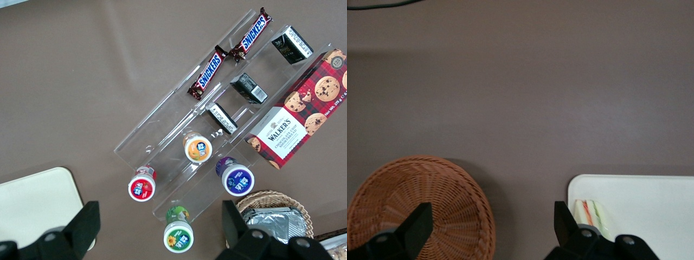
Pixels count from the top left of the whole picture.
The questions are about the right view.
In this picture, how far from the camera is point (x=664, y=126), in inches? 16.8 in
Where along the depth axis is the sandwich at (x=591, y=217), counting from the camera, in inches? 16.4 in
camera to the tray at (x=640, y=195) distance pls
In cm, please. 41.8 cm
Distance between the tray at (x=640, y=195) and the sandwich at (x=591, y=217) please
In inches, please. 4.2 in
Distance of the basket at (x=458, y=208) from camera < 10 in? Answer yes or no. No
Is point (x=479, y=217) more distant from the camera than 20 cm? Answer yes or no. Yes
